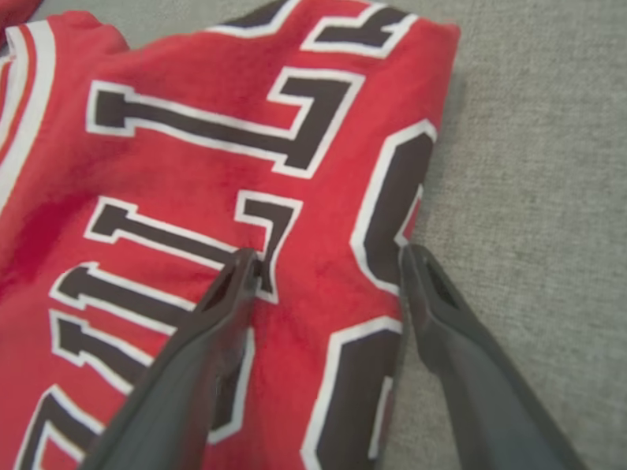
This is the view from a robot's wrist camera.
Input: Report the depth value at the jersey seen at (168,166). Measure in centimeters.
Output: 10.7 centimeters.
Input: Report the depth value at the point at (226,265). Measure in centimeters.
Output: 9.7 centimeters.
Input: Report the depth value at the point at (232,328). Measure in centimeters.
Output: 8.5 centimeters.
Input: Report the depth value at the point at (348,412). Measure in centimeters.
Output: 8.1 centimeters.
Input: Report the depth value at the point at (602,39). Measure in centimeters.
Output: 9.9 centimeters.
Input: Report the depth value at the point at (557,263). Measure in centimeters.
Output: 8.4 centimeters.
